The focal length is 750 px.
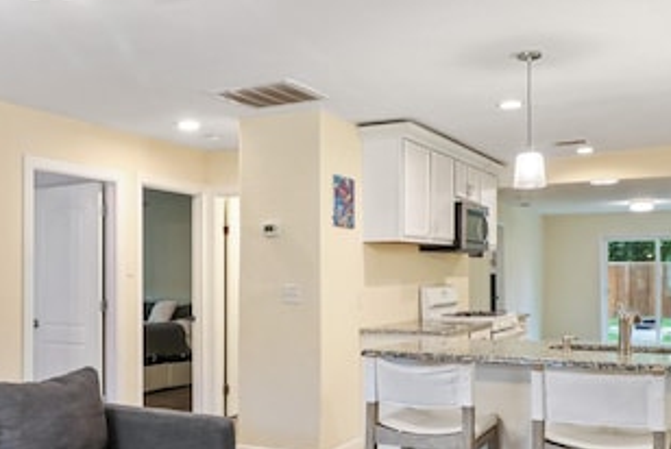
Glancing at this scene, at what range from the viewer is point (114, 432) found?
338 centimetres

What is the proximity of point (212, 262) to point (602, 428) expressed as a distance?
397cm

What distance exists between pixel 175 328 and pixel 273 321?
11.7 ft

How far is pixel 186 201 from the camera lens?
9861 mm

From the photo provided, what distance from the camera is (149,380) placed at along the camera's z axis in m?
7.91

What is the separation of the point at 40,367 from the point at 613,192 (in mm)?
6301

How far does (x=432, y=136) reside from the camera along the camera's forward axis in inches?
233

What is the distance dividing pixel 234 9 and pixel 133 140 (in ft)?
9.52

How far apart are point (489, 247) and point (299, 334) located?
284 centimetres

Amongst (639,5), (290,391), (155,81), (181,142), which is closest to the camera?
(639,5)

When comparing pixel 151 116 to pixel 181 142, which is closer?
pixel 151 116

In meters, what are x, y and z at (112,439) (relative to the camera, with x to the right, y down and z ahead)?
(-1.04, 1.00, 3.38)

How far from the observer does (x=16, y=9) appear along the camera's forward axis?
319 centimetres

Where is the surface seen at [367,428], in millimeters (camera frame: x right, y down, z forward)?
(138, 902, 3277)

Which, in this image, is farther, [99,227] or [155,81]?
[99,227]

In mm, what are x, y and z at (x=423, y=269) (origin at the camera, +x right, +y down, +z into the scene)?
(785, 414, 6834)

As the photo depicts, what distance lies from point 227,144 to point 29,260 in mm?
1986

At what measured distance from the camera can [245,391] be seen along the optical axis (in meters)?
5.25

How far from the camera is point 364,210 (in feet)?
18.6

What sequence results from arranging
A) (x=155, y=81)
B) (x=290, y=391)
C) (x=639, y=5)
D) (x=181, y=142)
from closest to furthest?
(x=639, y=5)
(x=155, y=81)
(x=290, y=391)
(x=181, y=142)

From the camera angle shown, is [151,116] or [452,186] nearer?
[151,116]

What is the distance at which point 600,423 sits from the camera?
287 centimetres

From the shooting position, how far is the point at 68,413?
3.13 m
